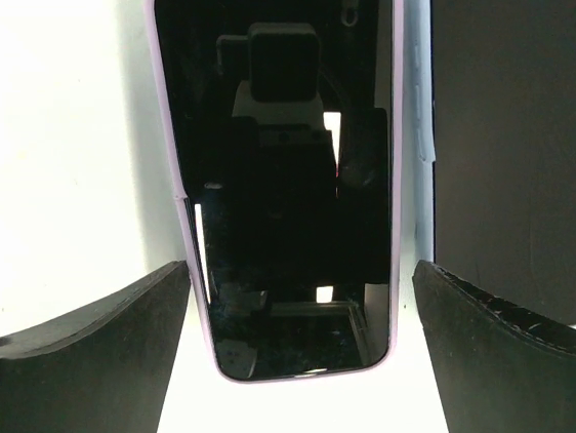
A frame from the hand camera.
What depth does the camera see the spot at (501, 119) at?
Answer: about 13.6 centimetres
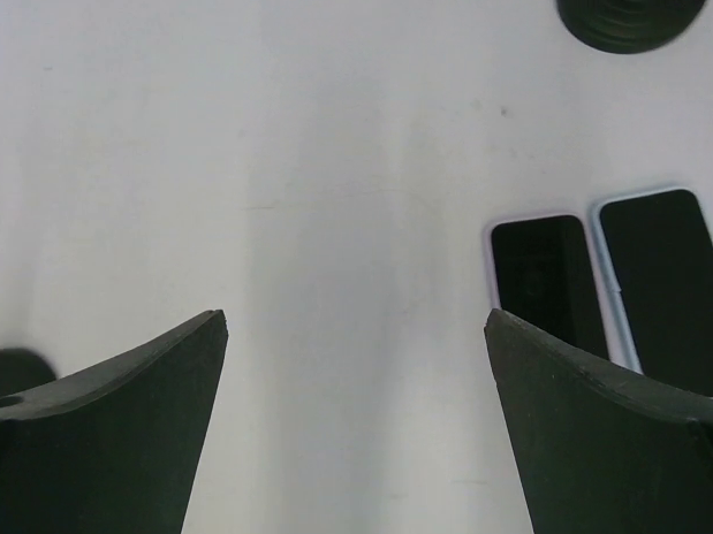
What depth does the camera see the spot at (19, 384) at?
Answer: about 39.2 centimetres
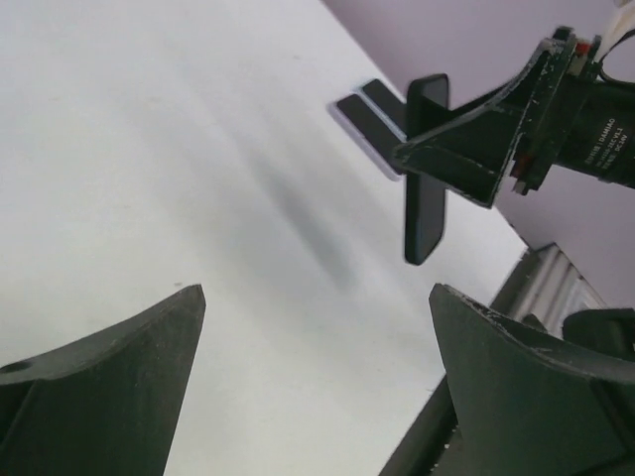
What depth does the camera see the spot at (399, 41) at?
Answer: about 72.4 centimetres
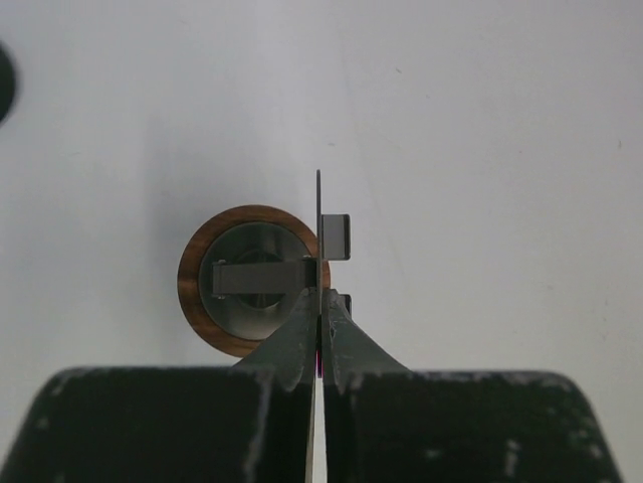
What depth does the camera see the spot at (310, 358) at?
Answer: about 8.8 centimetres
